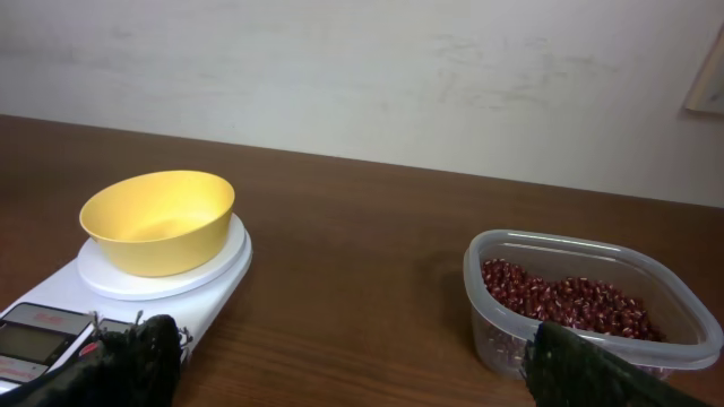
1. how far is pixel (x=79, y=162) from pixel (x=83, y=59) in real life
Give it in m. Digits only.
0.214
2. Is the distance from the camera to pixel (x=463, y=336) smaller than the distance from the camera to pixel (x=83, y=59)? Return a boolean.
true
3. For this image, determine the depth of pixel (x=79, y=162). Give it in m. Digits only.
0.569
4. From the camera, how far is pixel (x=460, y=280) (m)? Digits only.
0.377
